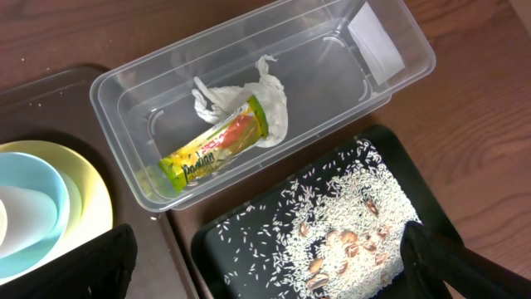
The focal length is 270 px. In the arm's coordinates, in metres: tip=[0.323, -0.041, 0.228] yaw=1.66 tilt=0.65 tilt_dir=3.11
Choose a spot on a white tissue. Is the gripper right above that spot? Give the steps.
White tissue: pixel (227, 96)
Spot straight below the gripper: (245, 219)
Gap right in the image ≈ -0.025 m
Gap up in the image ≈ 0.141 m
Image right, in the arm's axes = (cos(yaw), sin(yaw)) = (cos(1.66), sin(1.66)) = (-0.089, 0.996)
Image up, in the arm's axes = (-sin(yaw), cos(yaw)) = (-0.996, -0.089)
Move = gap right * image right + gap up * image up = -0.025 * (-0.089, 0.996) + 0.141 * (-0.996, -0.089) = (-0.138, -0.037) m
Goal = tip + move = (0.323, -0.041) + (-0.138, -0.037) = (0.185, -0.078) m
Distance to move = sqrt((-0.138)^2 + (-0.037)^2) = 0.143 m
Lined up (within 0.02 m)? 0.143 >= 0.02, so no
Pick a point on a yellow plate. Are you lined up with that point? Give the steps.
Yellow plate: pixel (69, 162)
Spot straight below the gripper: (245, 219)
Gap right in the image ≈ -0.197 m
Gap up in the image ≈ 0.061 m
Image right, in the arm's axes = (cos(yaw), sin(yaw)) = (cos(1.66), sin(1.66)) = (-0.089, 0.996)
Image up, in the arm's axes = (-sin(yaw), cos(yaw)) = (-0.996, -0.089)
Move = gap right * image right + gap up * image up = -0.197 * (-0.089, 0.996) + 0.061 * (-0.996, -0.089) = (-0.043, -0.202) m
Goal = tip + move = (0.323, -0.041) + (-0.043, -0.202) = (0.280, -0.243) m
Distance to move = sqrt((-0.043)^2 + (-0.202)^2) = 0.207 m
Lined up (within 0.02 m)? 0.207 >= 0.02, so no
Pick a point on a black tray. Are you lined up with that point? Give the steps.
Black tray: pixel (211, 257)
Spot straight below the gripper: (245, 219)
Gap right in the image ≈ -0.039 m
Gap up in the image ≈ -0.045 m
Image right, in the arm's axes = (cos(yaw), sin(yaw)) = (cos(1.66), sin(1.66)) = (-0.089, 0.996)
Image up, in the arm's axes = (-sin(yaw), cos(yaw)) = (-0.996, -0.089)
Move = gap right * image right + gap up * image up = -0.039 * (-0.089, 0.996) + (-0.045) * (-0.996, -0.089) = (0.048, -0.035) m
Goal = tip + move = (0.323, -0.041) + (0.048, -0.035) = (0.371, -0.076) m
Distance to move = sqrt(0.048^2 + (-0.035)^2) = 0.059 m
Lined up (within 0.02 m)? 0.059 >= 0.02, so no
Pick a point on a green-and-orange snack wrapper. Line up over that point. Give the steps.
Green-and-orange snack wrapper: pixel (211, 150)
Spot straight below the gripper: (245, 219)
Gap right in the image ≈ -0.041 m
Gap up in the image ≈ 0.076 m
Image right, in the arm's axes = (cos(yaw), sin(yaw)) = (cos(1.66), sin(1.66)) = (-0.089, 0.996)
Image up, in the arm's axes = (-sin(yaw), cos(yaw)) = (-0.996, -0.089)
Move = gap right * image right + gap up * image up = -0.041 * (-0.089, 0.996) + 0.076 * (-0.996, -0.089) = (-0.072, -0.048) m
Goal = tip + move = (0.323, -0.041) + (-0.072, -0.048) = (0.251, -0.089) m
Distance to move = sqrt((-0.072)^2 + (-0.048)^2) = 0.087 m
Lined up before moving (within 0.02 m)? 0.087 >= 0.02, so no
